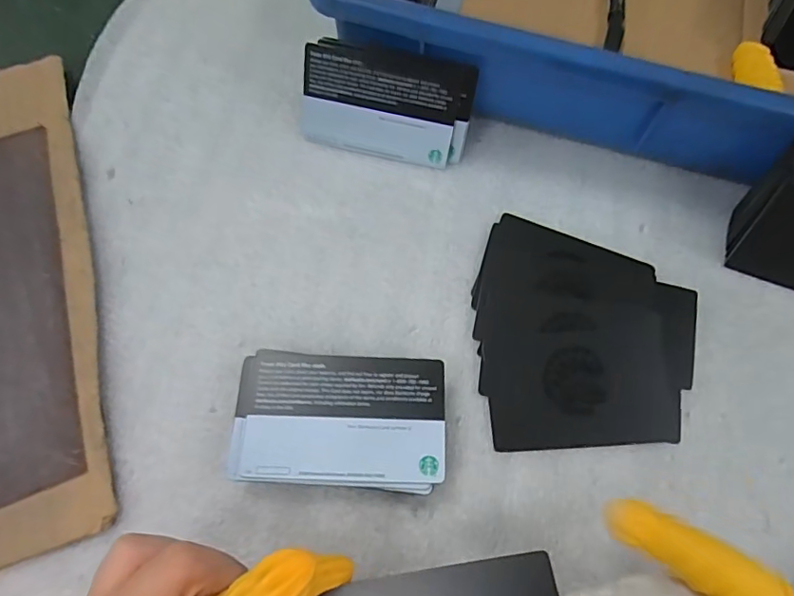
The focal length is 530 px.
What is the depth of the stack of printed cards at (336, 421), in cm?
23.9
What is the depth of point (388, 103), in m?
0.29
